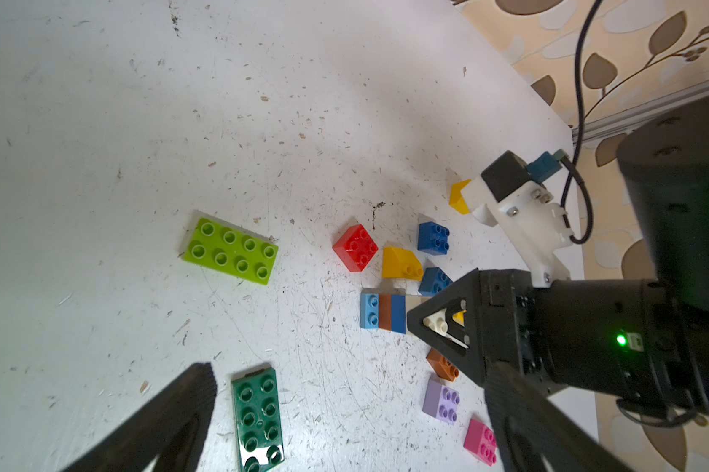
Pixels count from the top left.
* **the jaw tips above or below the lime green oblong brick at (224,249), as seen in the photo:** below
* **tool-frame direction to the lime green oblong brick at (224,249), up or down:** down
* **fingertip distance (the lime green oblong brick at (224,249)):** 0.153 m
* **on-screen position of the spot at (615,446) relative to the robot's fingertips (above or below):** below
